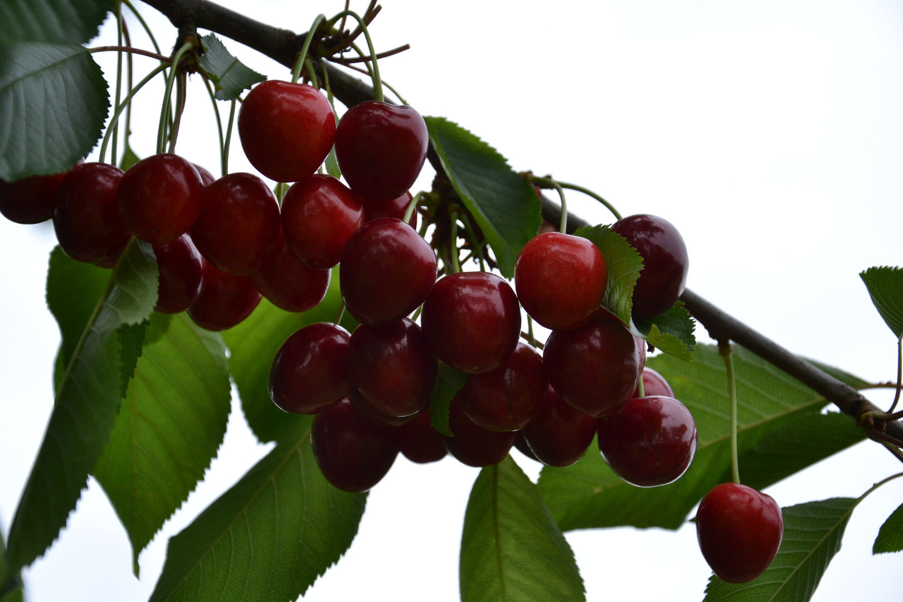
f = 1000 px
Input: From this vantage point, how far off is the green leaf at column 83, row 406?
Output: Around 20.7 cm.
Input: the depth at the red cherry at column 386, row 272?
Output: Depth: 22.8 cm.
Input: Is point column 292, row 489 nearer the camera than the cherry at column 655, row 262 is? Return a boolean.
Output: False
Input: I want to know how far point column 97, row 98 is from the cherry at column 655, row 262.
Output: Roughly 14.5 cm in a straight line.
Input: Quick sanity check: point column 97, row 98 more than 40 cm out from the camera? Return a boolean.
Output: False
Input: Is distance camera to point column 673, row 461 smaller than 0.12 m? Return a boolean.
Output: False
